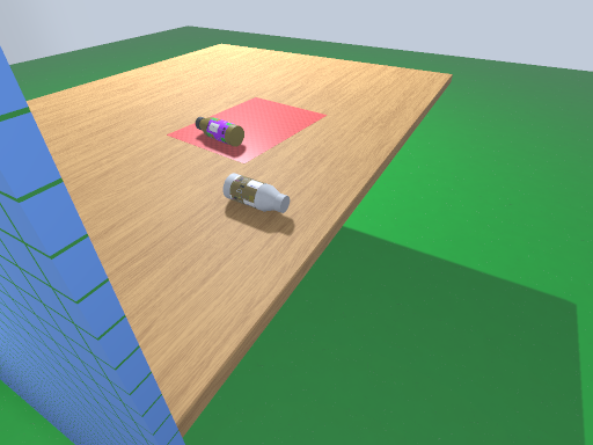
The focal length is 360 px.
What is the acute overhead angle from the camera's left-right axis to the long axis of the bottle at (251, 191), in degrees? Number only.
31

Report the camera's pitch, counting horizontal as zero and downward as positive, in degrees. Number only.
38

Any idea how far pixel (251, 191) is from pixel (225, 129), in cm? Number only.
26.5

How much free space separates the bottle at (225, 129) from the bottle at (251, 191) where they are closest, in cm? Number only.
17.5

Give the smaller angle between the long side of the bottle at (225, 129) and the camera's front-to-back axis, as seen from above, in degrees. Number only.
52

